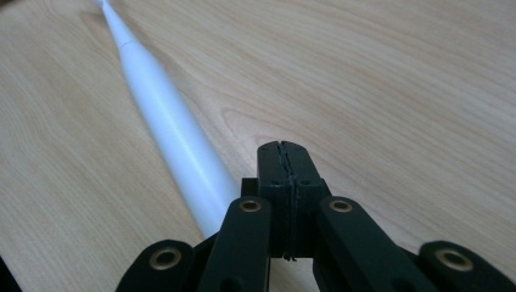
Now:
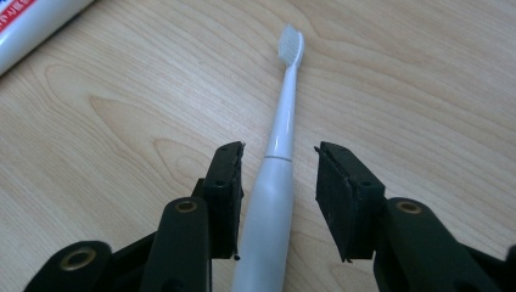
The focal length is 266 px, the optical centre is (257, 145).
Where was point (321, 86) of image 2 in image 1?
[272, 11]
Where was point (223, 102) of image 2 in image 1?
[188, 19]
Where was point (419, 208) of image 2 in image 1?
on the gripper
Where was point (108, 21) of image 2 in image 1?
out of view
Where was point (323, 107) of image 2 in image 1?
[271, 24]
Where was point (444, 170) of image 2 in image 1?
[371, 72]
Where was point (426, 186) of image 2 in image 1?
[353, 82]
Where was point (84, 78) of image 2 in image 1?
[81, 0]
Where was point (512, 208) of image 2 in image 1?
[430, 102]
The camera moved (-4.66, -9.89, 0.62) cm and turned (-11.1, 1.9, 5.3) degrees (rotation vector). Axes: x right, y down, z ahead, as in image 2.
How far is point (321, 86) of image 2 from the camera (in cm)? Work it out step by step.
Match in image 1: (272, 11)
Lens distortion: small
With the camera's turn undone = (272, 11) rotated by (11.1, -1.9, -5.3) degrees = (248, -62)
Disparity in y = -62 - 86 = -148 px
Pixels from centre = -62 - 145 = -207 px
Depth = (focal length × move down - pixels from centre × move ahead) / disparity = (266 × (-9.89) - (-207) × 0.62) / (-148) = (-2630.74 - (-128.34)) / (-148) = -2502.4 / (-148) = 16.9 cm
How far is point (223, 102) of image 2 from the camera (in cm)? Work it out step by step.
Match in image 1: (188, 19)
Lens distortion: small
With the camera's turn undone = (188, 19) rotated by (11.1, -1.9, -5.3) degrees = (154, -44)
Disparity in y = -44 - 102 = -146 px
Pixels from centre = -44 - 145 = -189 px
Depth = (focal length × move down - pixels from centre × move ahead) / disparity = (266 × (-9.89) - (-189) × 0.62) / (-146) = (-2630.74 - (-117.18)) / (-146) = -2513.56 / (-146) = 17.2 cm
